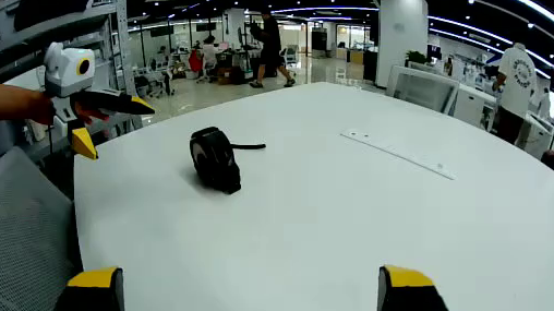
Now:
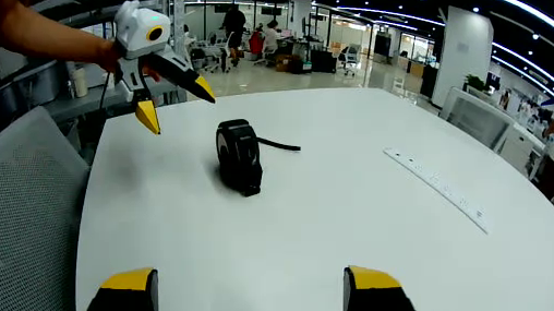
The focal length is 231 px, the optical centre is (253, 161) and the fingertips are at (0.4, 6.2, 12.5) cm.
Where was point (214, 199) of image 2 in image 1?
[200, 202]
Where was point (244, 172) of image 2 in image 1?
[225, 173]
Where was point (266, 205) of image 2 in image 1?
[248, 201]
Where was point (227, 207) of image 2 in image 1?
[215, 207]
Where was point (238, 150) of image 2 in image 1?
[215, 153]
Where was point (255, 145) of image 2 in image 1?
[229, 147]
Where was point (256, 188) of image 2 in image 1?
[238, 184]
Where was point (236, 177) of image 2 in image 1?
[218, 178]
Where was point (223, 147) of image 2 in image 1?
[199, 155]
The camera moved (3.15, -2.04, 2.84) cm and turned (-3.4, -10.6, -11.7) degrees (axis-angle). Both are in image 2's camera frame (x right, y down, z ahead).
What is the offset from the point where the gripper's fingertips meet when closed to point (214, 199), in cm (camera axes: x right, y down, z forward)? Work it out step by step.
Same point in image 1: (200, 202)
Lens distortion: small
Corrected for the turn = (200, 202) rotated by (3.4, 10.6, 11.7) degrees = (238, 180)
Parallax in x = 238 − 214 = 24 px
Pixels from centre = 238 − 253 = -15 px
Depth = (focal length × move right − pixels from centre × move ahead) ÷ parallax = (231 × 3.15 − (-15) × 2.84) ÷ 24 = (727.65 − (-42.6)) ÷ 24 = 770.25 ÷ 24 = 32.1 cm
Right of the camera = (x − centre x) × depth ÷ focal length = (214 − 253) × 32.1 ÷ 231 = -5.4 cm
Down from the camera = (y − centre y) × depth ÷ focal length = (199 − 161) × 32.1 ÷ 231 = 5.3 cm
Offset = (right, down, depth) − fingertips = (-5.4, 5.3, 32.1) − (0.4, 6.2, 12.5) = (-5.8, -0.9, 19.6) cm
Between the fingers? no
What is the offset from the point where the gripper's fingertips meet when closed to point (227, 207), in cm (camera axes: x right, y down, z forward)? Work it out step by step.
Same point in image 1: (215, 207)
Lens distortion: small
Corrected for the turn = (215, 207) rotated by (3.4, 10.6, 11.7) degrees = (251, 188)
Parallax in x = 251 − 227 = 24 px
Pixels from centre = 251 − 253 = -2 px
Depth = (focal length × move right − pixels from centre × move ahead) ÷ parallax = (231 × 3.15 − (-2) × 2.84) ÷ 24 = (727.65 − (-5.68)) ÷ 24 = 733.33 ÷ 24 = 30.6 cm
Right of the camera = (x − centre x) × depth ÷ focal length = (227 − 253) × 30.6 ÷ 231 = -3.4 cm
Down from the camera = (y − centre y) × depth ÷ focal length = (207 − 161) × 30.6 ÷ 231 = 6.1 cm
Offset = (right, down, depth) − fingertips = (-3.4, 6.1, 30.6) − (0.4, 6.2, 12.5) = (-3.8, -0.1, 18.1) cm
Between the fingers? no
